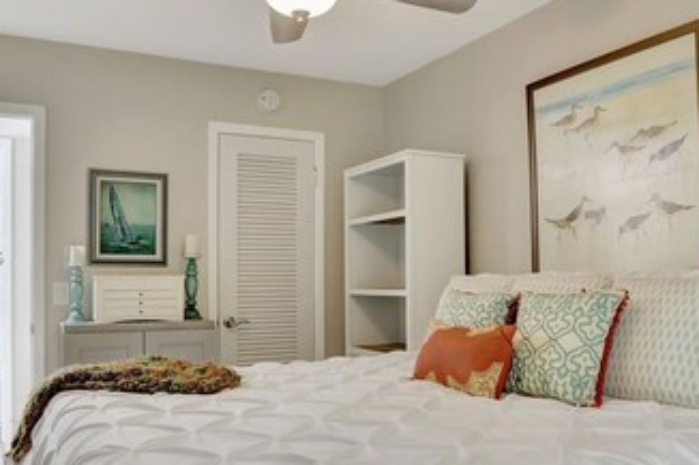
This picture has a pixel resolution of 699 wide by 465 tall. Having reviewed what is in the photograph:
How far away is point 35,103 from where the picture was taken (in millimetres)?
4216

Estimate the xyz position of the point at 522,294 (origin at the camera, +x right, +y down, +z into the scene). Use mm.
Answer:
(664, 239, 2707)

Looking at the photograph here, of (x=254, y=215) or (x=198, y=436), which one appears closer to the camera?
(x=198, y=436)

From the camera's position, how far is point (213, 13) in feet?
12.3

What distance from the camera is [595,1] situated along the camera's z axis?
3166 millimetres

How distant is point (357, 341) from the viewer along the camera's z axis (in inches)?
182

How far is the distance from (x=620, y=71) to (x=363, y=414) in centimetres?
190

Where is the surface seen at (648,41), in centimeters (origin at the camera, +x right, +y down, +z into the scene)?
(120, -77, 283)

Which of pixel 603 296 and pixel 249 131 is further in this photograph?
pixel 249 131

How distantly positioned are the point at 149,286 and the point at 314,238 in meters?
1.14

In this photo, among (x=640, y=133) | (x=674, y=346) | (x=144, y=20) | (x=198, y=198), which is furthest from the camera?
(x=198, y=198)

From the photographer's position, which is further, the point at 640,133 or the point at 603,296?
the point at 640,133

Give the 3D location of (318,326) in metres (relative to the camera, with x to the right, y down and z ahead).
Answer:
(-0.20, 0.63, 4.82)

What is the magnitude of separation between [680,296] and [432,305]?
190 cm

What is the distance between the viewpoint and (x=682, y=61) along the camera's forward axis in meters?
2.69

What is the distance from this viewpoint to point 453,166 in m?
4.03

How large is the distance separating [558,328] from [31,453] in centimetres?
169

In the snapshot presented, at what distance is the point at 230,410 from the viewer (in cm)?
207

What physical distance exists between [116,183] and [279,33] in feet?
6.21

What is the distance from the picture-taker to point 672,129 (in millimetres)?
2725

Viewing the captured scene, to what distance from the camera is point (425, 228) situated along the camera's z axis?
3950 millimetres

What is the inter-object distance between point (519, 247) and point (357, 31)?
1458mm

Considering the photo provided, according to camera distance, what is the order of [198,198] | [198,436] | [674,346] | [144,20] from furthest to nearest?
[198,198]
[144,20]
[674,346]
[198,436]
